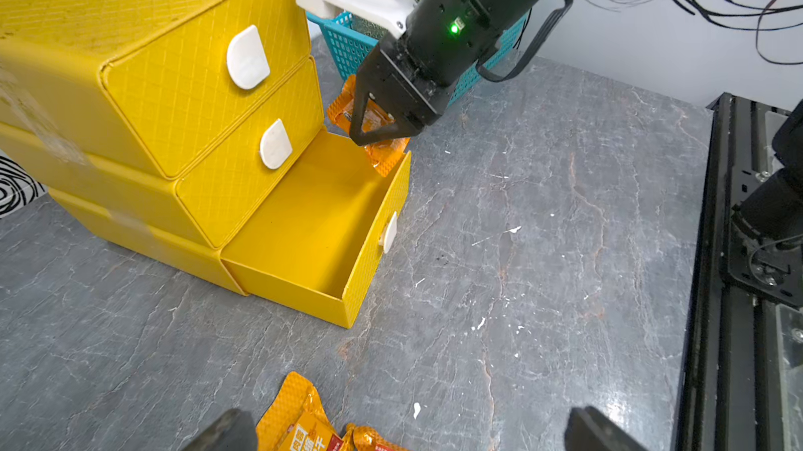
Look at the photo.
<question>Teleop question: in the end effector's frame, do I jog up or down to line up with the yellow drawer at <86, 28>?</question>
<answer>Move up.</answer>
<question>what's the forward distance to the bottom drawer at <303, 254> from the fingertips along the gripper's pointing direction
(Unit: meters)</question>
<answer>Something like 0.257 m.</answer>
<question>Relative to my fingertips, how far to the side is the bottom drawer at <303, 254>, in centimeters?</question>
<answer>Probably 11.6 cm left.</answer>
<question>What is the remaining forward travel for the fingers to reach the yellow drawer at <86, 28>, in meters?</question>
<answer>About 0.165 m, forward only.</answer>
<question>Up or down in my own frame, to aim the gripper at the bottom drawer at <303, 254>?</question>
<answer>It's down.</answer>
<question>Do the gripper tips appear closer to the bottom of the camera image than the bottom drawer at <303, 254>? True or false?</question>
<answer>True.</answer>
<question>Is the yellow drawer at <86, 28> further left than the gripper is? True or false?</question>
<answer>true</answer>
